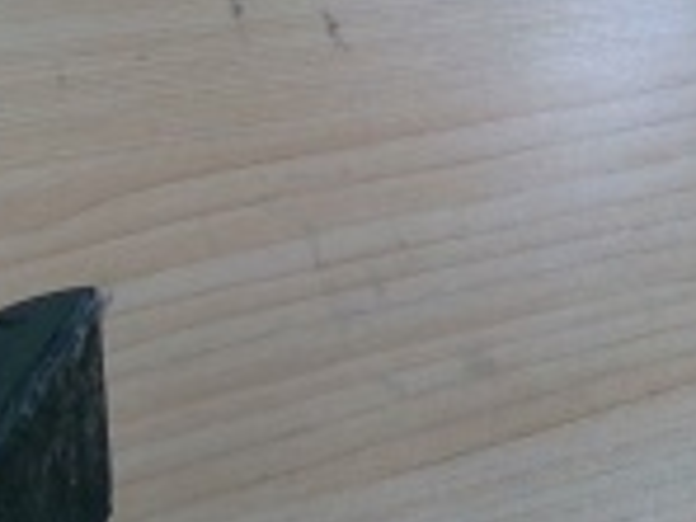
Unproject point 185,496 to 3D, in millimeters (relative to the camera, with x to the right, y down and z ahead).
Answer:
(-25, 37, 158)

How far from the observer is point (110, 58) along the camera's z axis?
9.12 inches

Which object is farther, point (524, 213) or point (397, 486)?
point (524, 213)

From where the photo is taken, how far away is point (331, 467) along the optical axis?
163 millimetres

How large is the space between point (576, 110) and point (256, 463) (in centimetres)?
11.2

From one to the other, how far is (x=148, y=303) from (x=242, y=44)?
0.260 feet

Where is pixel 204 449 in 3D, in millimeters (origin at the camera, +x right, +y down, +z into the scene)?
(-23, 30, 164)

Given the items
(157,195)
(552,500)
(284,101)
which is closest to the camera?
(552,500)

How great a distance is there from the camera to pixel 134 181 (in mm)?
205

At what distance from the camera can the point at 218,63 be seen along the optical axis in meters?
0.23

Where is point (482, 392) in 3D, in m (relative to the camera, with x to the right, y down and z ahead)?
(0.023, 0.022, 0.174)

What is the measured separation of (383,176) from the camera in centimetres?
21.0

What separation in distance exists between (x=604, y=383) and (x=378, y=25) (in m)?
0.11

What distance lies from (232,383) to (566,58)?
11.7 centimetres

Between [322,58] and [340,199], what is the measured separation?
1.81 inches

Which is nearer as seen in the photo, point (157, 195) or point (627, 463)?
point (627, 463)

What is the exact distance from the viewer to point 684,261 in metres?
0.20

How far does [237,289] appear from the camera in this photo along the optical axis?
18.7 centimetres

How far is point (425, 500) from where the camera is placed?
0.524 ft

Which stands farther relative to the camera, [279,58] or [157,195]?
[279,58]

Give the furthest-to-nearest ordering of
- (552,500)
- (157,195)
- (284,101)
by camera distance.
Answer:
(284,101)
(157,195)
(552,500)

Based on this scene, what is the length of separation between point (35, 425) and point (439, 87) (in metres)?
0.16

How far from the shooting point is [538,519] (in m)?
0.16
